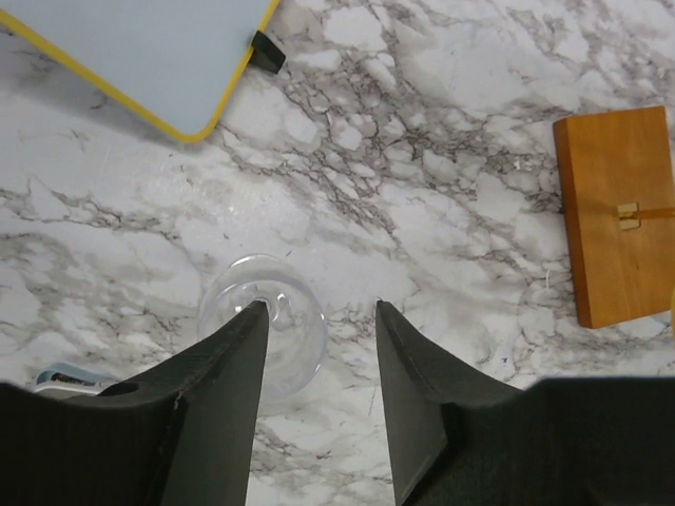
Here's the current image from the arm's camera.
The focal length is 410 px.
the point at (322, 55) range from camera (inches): 14.4
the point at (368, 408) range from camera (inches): 15.2
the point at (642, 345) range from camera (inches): 17.7
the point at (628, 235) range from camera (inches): 16.4
